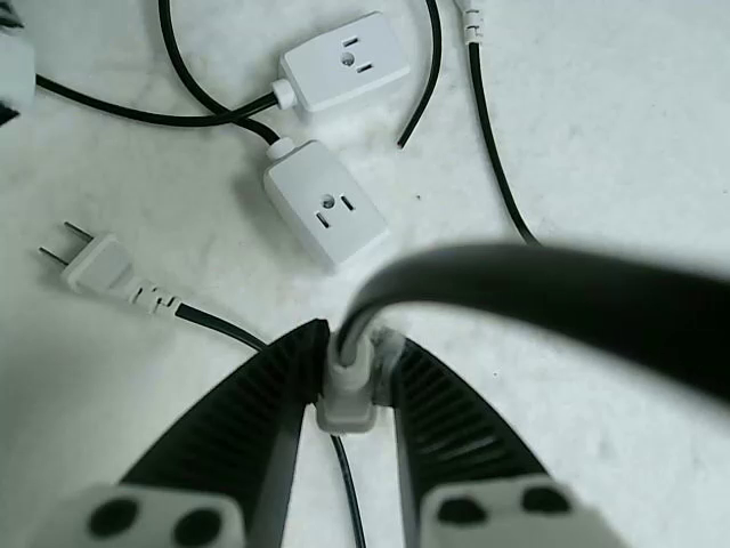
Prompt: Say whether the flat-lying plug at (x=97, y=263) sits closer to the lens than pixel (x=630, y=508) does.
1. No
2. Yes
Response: 2

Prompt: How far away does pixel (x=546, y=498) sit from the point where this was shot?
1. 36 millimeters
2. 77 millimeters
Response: 2

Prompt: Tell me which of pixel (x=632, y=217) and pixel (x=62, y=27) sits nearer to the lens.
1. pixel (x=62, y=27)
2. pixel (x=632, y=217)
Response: 1

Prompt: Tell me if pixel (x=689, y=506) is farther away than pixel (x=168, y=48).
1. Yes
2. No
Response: 1

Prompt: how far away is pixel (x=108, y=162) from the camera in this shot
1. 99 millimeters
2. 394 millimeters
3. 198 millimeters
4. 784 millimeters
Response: 3

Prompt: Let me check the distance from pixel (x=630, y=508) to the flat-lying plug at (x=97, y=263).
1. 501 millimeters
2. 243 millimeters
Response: 2

